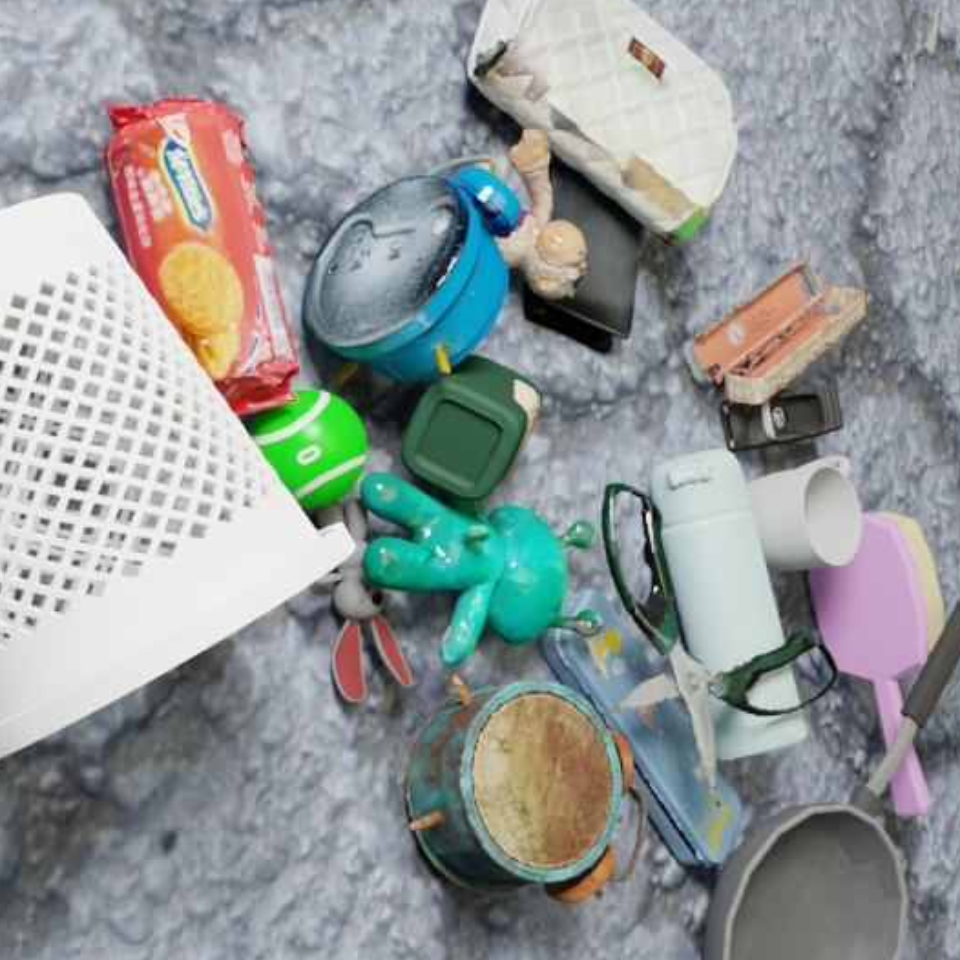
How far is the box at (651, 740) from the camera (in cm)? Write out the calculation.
Opposite edges: (567, 603), (728, 852)
True size across the line of sight ~ 19.5 cm
Apparent size = sqrt((728 - 567)**2 + (852 - 603)**2) = 297 px
Focal length ~ 1670 px
Depth = focal length * true size / apparent size = 1670 * 19.5 / 297 = 109.6 cm
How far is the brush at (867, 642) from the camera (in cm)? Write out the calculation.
Opposite edges: (860, 540), (930, 807)
True size across the line of sight ~ 20.8 cm
Apparent size = sqrt((930 - 860)**2 + (807 - 540)**2) = 276 px
Depth = focal length * true size / apparent size = 1670 * 20.8 / 276 = 125.9 cm
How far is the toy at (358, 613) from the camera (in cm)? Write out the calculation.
Opposite edges: (347, 498), (401, 687)
True size across the line of sight ~ 11.1 cm
Apparent size = sqrt((401 - 347)**2 + (687 - 498)**2) = 197 px
Depth = focal length * true size / apparent size = 1670 * 11.1 / 197 = 94.1 cm
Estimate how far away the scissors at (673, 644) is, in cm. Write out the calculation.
Opposite edges: (602, 499), (830, 689)
True size across the line of sight ~ 19.1 cm
Apparent size = sqrt((830 - 602)**2 + (689 - 499)**2) = 297 px
Depth = focal length * true size / apparent size = 1670 * 19.1 / 297 = 107.4 cm
